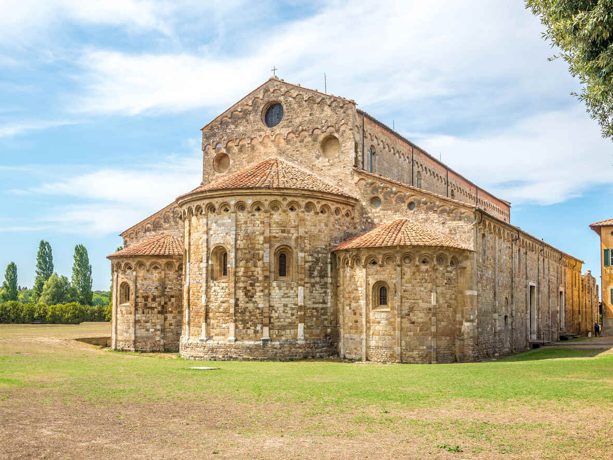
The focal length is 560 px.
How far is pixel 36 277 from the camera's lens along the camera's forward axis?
254 ft

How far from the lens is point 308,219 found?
80.7ft

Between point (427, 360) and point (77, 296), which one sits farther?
point (77, 296)

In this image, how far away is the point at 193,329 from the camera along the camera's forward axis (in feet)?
81.3

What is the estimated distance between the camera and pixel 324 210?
2517 cm

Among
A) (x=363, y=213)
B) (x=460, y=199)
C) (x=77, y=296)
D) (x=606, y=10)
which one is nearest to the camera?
(x=606, y=10)

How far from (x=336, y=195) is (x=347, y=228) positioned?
179 centimetres

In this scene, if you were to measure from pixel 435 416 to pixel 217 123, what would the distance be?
915 inches

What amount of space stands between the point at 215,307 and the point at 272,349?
3.12 m

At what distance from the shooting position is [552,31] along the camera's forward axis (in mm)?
13612

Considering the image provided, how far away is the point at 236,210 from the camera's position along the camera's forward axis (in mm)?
24249

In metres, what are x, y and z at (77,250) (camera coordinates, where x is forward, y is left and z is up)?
(77.42, 31.99, -2.87)

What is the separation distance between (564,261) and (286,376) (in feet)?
107

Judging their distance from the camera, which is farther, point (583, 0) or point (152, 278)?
point (152, 278)

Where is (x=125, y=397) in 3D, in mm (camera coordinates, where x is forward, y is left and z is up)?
(13498, 4408, -4058)

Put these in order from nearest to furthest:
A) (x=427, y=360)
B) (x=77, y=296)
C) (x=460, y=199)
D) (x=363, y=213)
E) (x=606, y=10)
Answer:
(x=606, y=10) → (x=427, y=360) → (x=363, y=213) → (x=460, y=199) → (x=77, y=296)

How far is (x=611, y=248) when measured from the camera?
44.8 meters

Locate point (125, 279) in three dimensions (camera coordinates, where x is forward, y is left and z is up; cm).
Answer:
(2904, 948, -261)

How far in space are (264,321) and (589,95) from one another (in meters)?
14.7

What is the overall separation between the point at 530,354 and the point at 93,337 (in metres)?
24.5

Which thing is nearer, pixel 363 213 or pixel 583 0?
pixel 583 0

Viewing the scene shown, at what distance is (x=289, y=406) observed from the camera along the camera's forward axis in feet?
41.6

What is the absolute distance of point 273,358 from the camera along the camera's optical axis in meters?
23.3
